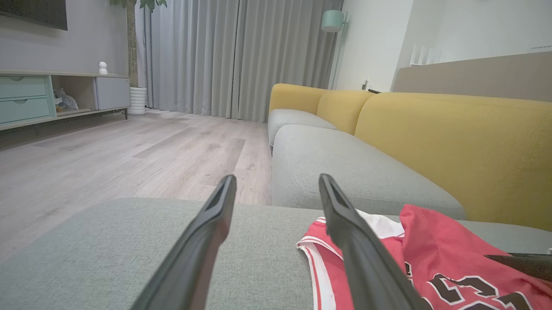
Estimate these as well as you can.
the pale wooden floor at (129, 150) → the yellow-backed sofa at (453, 142) length - 1.91 m
the spot at (95, 13) depth - 2.16 m
the pale wooden floor at (129, 150) depth (from camera) - 1.54 m
camera depth of the yellow-backed sofa at (453, 142) - 0.76 m
camera depth of the spot at (364, 12) - 2.37 m
the spot at (508, 66) ↔ the spot at (139, 250) distance - 1.43 m
the spot at (51, 86) depth from viewpoint - 1.46 m
